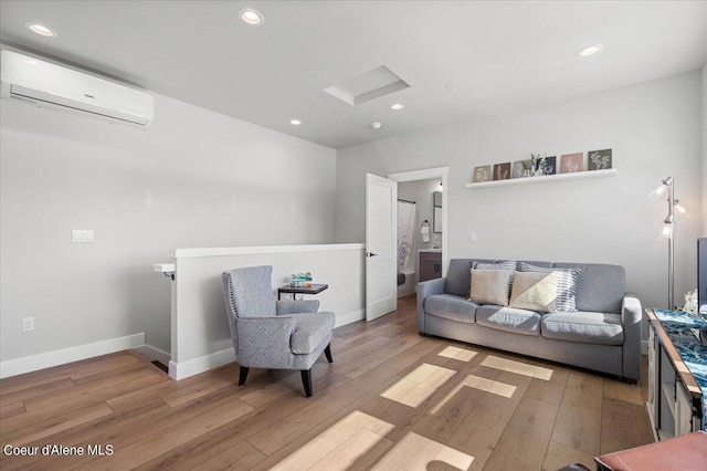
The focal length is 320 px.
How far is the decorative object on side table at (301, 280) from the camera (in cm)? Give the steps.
Edge pixels: (290, 279), (312, 279)
Physical size ≈ 23.6 cm
Size in the image = 312 − 290 = 22 px
Distance from the camera = focal length × physical size ÷ size in the image = 320 × 23.6 ÷ 22 = 343.3 cm
